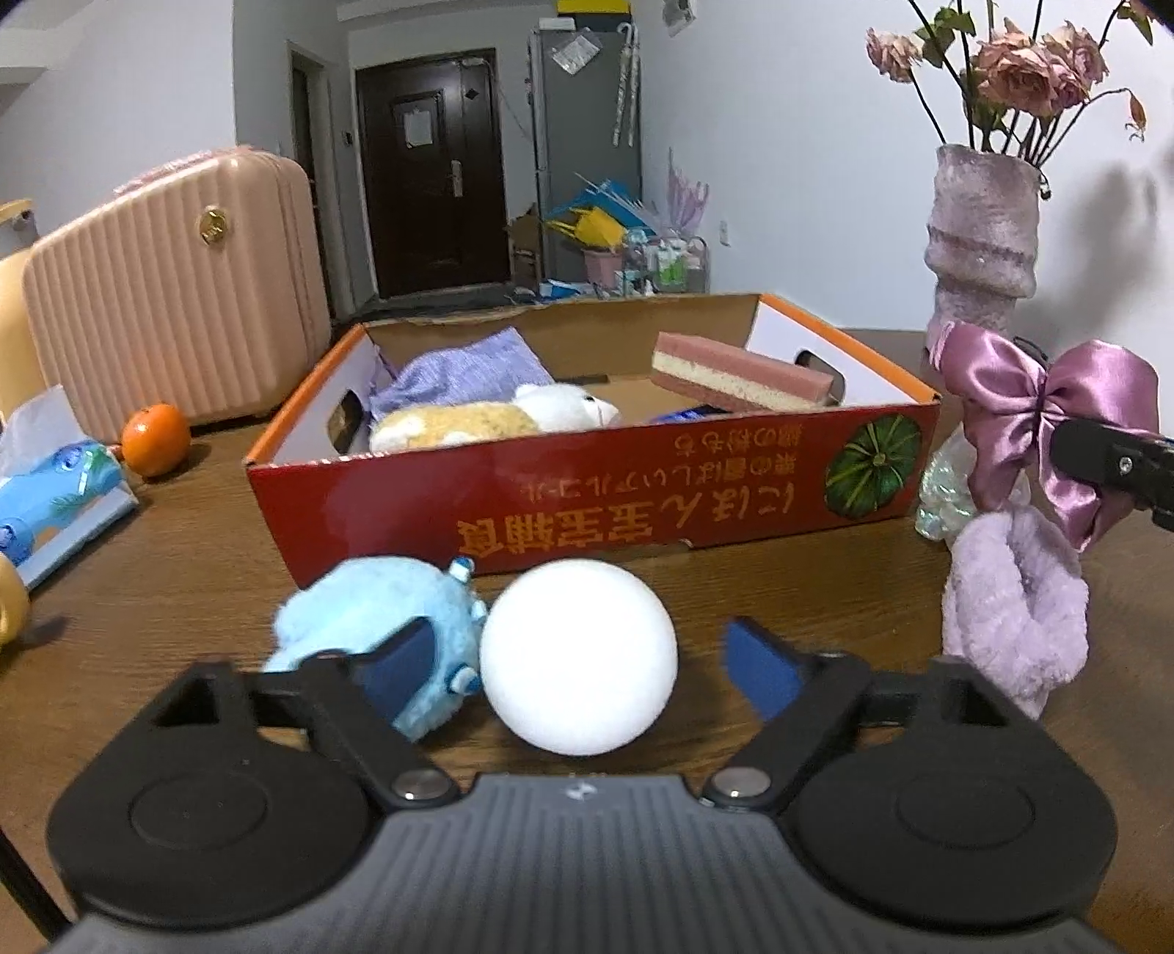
Operator: Which is further into the scene, the blue plush or the purple pouch?
Robot: The purple pouch.
Operator: Check whether the width of the white ball is under 2.9 cm.
Robot: No.
Operator: Between the red cardboard box and the white ball, what's closest to the camera?
Robot: The white ball.
